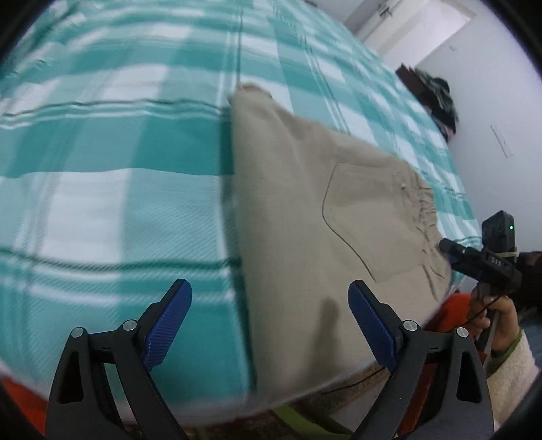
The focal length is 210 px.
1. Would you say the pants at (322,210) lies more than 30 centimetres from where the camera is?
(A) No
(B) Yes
A
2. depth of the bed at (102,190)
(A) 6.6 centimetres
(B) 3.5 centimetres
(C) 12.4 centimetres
C
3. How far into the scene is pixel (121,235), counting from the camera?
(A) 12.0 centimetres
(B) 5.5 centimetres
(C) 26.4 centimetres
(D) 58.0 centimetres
A
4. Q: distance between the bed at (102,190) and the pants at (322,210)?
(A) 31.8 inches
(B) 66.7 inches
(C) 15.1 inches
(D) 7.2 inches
D
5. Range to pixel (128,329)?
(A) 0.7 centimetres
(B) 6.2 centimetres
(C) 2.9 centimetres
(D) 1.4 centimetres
B
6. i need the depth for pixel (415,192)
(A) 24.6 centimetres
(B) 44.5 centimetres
A
